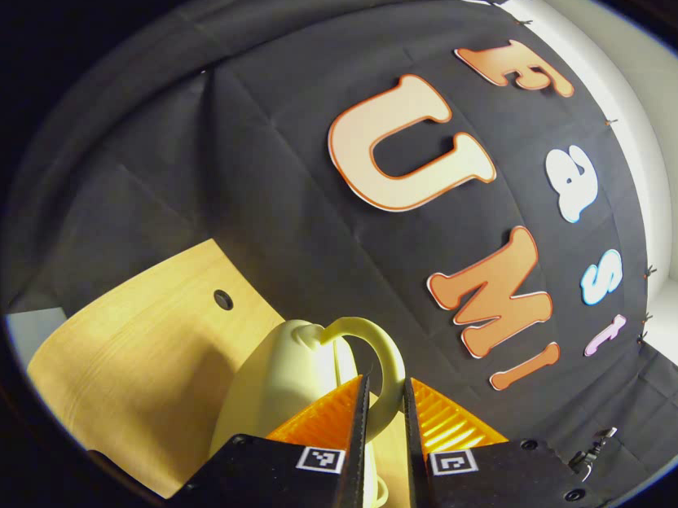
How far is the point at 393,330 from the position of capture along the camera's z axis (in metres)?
0.683

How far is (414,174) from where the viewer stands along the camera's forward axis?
1.797ft

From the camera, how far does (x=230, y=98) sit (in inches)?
19.38

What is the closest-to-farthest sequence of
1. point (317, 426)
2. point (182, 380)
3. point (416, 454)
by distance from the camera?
1. point (416, 454)
2. point (317, 426)
3. point (182, 380)

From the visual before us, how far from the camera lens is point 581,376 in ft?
2.419

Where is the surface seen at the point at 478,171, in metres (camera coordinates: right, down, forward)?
(0.324, -0.233, 0.530)

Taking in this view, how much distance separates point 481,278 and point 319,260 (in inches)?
16.51

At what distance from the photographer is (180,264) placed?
529mm

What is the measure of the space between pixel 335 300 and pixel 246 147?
19.42 inches

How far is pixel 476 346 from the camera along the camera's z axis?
0.669 m

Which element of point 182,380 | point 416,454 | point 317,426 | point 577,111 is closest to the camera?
point 416,454

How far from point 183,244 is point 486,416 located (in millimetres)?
1388

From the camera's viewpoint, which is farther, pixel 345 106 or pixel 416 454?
pixel 345 106

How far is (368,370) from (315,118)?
816 mm

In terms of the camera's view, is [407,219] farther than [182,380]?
Yes

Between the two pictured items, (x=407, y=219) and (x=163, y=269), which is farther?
(x=407, y=219)

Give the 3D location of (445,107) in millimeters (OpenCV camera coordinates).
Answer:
(231, -405, 494)

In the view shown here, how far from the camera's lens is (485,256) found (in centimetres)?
58.3

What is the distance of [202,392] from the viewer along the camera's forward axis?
0.344m

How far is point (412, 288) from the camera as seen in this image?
63.1 centimetres

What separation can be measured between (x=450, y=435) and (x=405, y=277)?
56.6cm

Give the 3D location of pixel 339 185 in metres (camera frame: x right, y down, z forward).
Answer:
(-0.003, -0.177, 0.572)

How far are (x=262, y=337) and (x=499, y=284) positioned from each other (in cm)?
65.7
